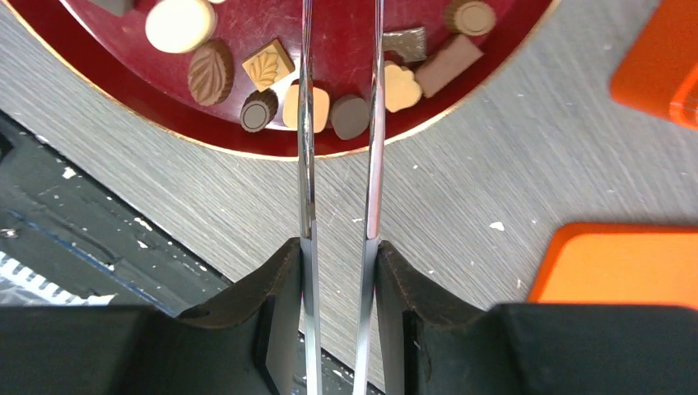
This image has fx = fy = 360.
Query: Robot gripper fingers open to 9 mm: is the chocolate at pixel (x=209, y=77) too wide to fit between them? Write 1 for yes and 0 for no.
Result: 1
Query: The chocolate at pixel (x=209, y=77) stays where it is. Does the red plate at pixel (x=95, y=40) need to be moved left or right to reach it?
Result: Right.
